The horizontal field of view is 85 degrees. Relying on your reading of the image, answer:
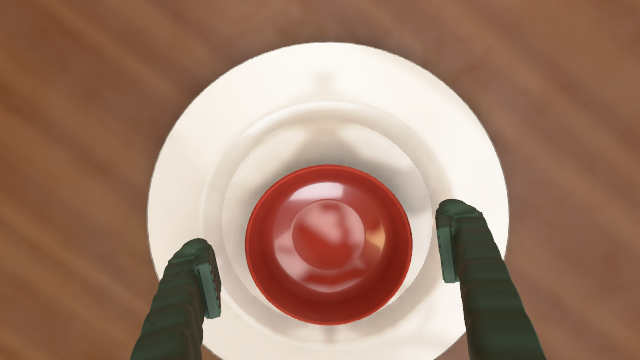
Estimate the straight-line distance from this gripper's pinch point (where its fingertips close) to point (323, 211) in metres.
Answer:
0.05

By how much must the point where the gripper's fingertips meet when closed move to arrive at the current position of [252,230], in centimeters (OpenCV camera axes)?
(-5.3, -0.8, 2.2)

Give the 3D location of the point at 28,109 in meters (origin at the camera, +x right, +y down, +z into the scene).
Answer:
(-0.231, -0.056, 0.278)

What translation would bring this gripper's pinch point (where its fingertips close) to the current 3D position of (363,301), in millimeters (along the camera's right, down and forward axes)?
(29, 48, 37)

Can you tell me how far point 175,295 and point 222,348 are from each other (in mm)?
156

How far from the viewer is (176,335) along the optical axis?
0.12m

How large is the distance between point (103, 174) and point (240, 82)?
139 mm

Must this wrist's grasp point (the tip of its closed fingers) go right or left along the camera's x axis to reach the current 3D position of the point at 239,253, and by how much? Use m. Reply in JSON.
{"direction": "left", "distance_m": 0.070}

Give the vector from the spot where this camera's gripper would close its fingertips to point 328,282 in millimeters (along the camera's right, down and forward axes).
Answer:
(3, 38, 51)

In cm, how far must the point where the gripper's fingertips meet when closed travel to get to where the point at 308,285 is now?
6.5

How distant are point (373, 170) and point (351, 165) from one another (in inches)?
0.70

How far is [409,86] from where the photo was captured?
10.04 inches

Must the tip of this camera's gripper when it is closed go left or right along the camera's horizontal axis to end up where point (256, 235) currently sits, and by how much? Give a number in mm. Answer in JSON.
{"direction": "left", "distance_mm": 51}

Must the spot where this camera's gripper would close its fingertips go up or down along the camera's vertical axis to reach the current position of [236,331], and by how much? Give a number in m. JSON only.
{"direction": "down", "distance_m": 0.080}

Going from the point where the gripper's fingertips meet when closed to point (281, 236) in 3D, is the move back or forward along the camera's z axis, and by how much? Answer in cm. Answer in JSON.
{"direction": "forward", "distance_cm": 4.6}

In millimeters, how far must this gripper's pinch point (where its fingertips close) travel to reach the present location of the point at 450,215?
80

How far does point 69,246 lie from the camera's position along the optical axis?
11.59 inches

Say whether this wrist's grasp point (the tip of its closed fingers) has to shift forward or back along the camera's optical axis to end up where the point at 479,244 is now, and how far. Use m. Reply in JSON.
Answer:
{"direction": "back", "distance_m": 0.070}

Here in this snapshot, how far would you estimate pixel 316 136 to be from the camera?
0.27 meters

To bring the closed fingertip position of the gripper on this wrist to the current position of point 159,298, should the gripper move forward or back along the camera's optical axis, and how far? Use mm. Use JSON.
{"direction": "back", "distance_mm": 72}
